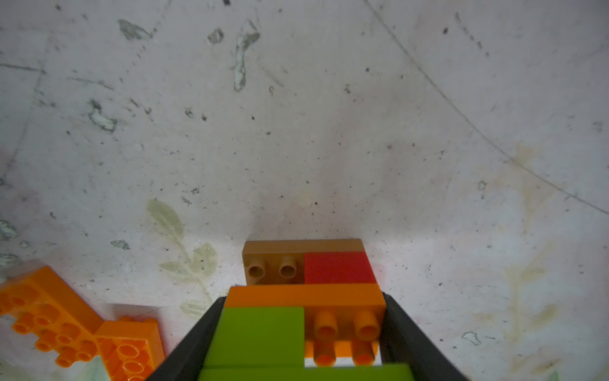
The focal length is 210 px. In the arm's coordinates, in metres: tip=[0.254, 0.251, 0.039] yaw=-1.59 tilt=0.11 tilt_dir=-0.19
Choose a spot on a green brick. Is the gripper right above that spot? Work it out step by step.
Green brick: at (258, 335)
Where the gripper would land: (302, 308)
Error right in the image ≈ -0.015 m
Error up in the image ≈ 0.011 m (measured parallel to the ground, though from here the point appears below the landing spot)
Image right, in the arm's axes = (cos(yaw), sin(yaw)) = (cos(-1.59), sin(-1.59)) = (-0.019, -1.000)
Image up, in the arm's axes = (-sin(yaw), cos(yaw)) = (1.000, -0.019)
Move = error right · image right + error up · image up = -0.015 · (-0.019, -1.000) + 0.011 · (1.000, -0.019) = (0.011, 0.015) m
Target = tip + move = (0.254, 0.251) + (0.011, 0.015) = (0.265, 0.266) m
Distance to move = √(0.011² + 0.015²) = 0.019 m
Lined up (within 0.02 m)? 0.019 < 0.02, so yes
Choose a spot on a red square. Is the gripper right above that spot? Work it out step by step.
Red square: at (328, 267)
Where the gripper would land: (302, 308)
Error right in the image ≈ 0.013 m
Error up in the image ≈ 0.010 m
Image right, in the arm's axes = (cos(yaw), sin(yaw)) = (cos(-1.59), sin(-1.59)) = (-0.019, -1.000)
Image up, in the arm's axes = (-sin(yaw), cos(yaw)) = (1.000, -0.019)
Move = error right · image right + error up · image up = 0.013 · (-0.019, -1.000) + 0.010 · (1.000, -0.019) = (0.010, -0.013) m
Target = tip + move = (0.254, 0.251) + (0.010, -0.013) = (0.264, 0.238) m
Distance to move = √(0.010² + (-0.013)²) = 0.016 m
Lined up (within 0.02 m)? 0.016 < 0.02, so yes
